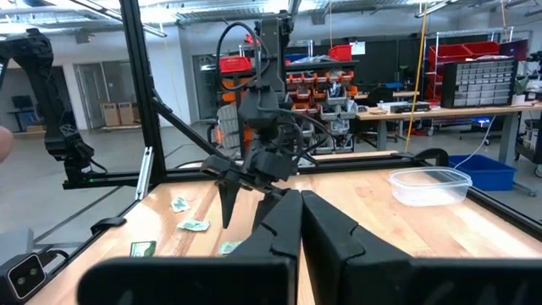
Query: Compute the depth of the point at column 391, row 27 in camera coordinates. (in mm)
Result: 4595 mm.
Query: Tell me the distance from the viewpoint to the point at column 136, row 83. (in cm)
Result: 70.2 cm.
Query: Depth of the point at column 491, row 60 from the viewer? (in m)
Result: 2.178 m.
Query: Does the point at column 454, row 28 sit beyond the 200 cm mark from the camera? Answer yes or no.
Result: Yes.
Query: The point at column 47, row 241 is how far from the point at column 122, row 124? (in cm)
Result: 329.5 cm.
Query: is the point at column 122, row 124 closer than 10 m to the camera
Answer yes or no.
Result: Yes.
